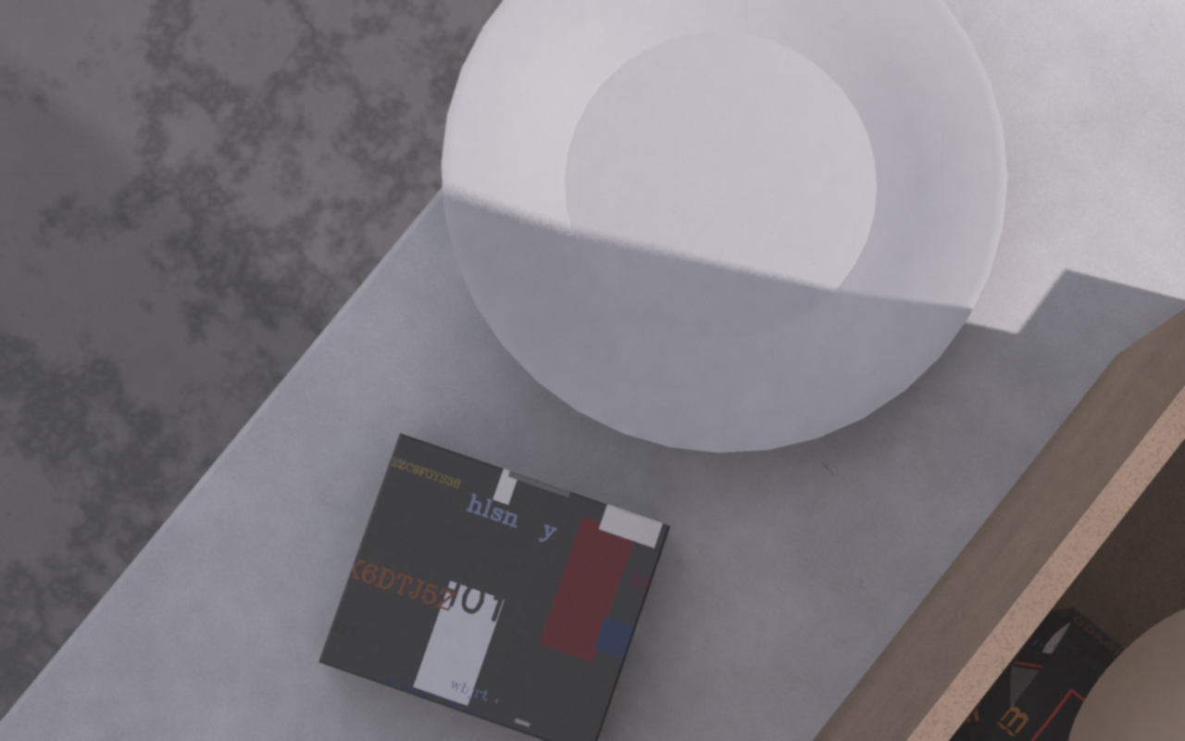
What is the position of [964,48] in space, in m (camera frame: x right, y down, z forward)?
(0.111, -0.096, 0.821)

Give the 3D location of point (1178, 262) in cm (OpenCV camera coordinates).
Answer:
(17.9, -3.3, 83.6)

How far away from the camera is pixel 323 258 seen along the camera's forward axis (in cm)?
158.9

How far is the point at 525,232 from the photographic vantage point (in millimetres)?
823

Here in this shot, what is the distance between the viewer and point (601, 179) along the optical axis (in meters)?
0.833

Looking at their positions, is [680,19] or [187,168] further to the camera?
[187,168]

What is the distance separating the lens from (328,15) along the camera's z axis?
1.609 m

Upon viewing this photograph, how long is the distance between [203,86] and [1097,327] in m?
0.872

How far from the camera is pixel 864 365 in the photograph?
81.4cm

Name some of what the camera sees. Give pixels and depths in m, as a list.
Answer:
- box [494,594]: 0.791 m

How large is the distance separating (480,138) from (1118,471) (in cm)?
27.7

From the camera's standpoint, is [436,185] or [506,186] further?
[436,185]

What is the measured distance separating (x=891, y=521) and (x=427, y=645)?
0.479 ft

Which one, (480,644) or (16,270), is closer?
(480,644)

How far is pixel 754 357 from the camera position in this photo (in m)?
0.823

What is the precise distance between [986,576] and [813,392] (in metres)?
0.127

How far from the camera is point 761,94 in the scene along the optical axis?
2.747ft

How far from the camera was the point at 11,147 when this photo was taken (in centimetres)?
159.5
